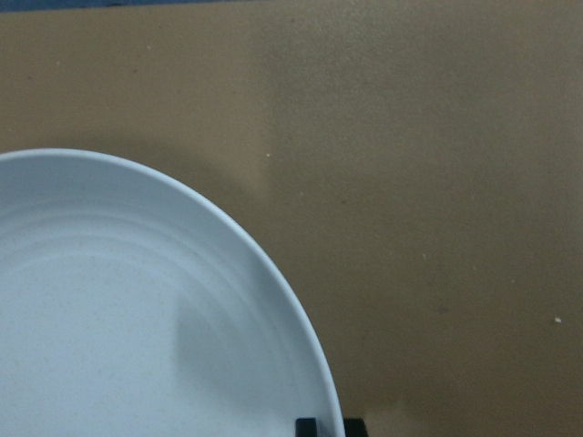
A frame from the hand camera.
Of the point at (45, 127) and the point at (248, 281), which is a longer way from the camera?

point at (45, 127)

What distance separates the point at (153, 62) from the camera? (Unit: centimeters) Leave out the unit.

19.4

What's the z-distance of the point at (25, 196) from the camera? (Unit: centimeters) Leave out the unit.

17.4

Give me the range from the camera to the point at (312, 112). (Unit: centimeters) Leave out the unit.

18.2

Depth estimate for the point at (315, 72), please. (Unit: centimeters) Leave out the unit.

18.4

